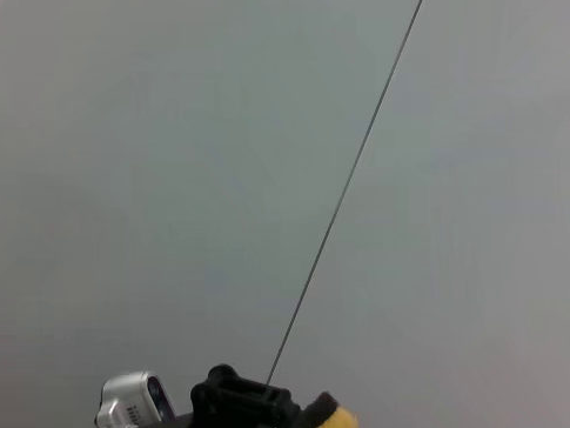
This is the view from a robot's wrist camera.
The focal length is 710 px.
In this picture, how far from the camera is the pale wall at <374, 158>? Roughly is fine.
77 centimeters
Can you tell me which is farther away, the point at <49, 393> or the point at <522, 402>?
the point at <522, 402>
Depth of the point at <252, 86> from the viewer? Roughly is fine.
74 centimeters
